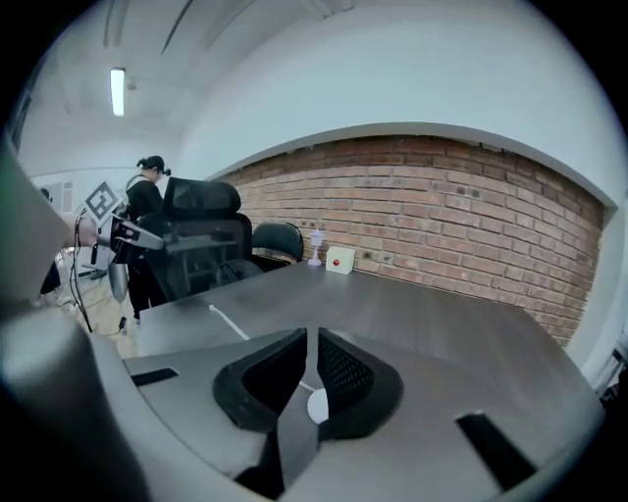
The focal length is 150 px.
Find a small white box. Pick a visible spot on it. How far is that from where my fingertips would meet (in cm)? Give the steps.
Where the fingertips would meet: pixel (304, 319), depth ~ 10.7 cm
Small white box: pixel (339, 262), depth ~ 68.4 cm
Forward = object depth - fingertip depth = 68.4 - 10.7 = 57.7 cm
Right of the fingertips ~ 12.4 cm
Down from the fingertips ~ 0.6 cm
Distance = sqrt(forward**2 + right**2 + down**2) = sqrt(57.7**2 + 12.4**2 + 0.6**2) = 59.0 cm
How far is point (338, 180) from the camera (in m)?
0.76
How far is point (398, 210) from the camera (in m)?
0.62
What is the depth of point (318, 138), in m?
0.69
